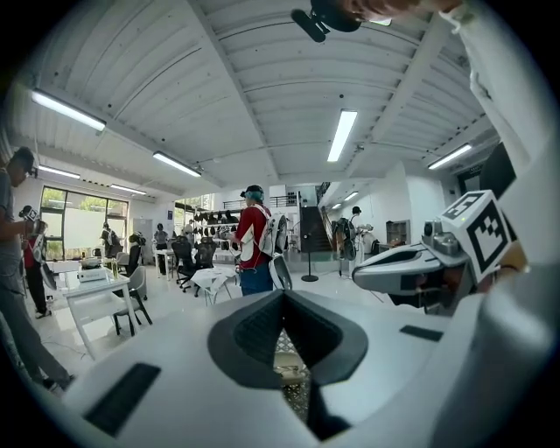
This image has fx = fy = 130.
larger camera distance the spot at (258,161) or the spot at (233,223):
the spot at (233,223)
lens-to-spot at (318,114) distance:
5.2 feet
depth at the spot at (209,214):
11.4 feet
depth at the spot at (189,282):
8.7 feet
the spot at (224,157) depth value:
8.5 feet
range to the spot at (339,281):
8.8 feet
